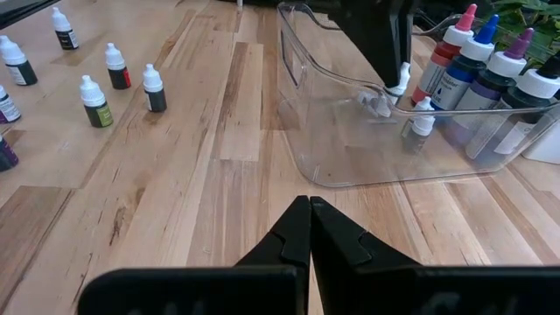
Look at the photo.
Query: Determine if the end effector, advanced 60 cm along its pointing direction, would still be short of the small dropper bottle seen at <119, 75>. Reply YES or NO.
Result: NO.
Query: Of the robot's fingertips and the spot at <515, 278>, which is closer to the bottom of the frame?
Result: The spot at <515, 278>.
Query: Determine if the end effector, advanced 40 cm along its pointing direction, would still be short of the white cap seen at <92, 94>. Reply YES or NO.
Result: NO.
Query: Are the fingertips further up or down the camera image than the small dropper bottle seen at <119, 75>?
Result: Down.
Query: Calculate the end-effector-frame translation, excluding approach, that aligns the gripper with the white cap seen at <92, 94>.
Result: Left by 17.6 cm, up by 2.0 cm.
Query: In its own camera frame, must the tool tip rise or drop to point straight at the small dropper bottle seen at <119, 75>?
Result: Up.
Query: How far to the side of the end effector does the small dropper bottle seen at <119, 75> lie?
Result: Left by 18.6 cm.
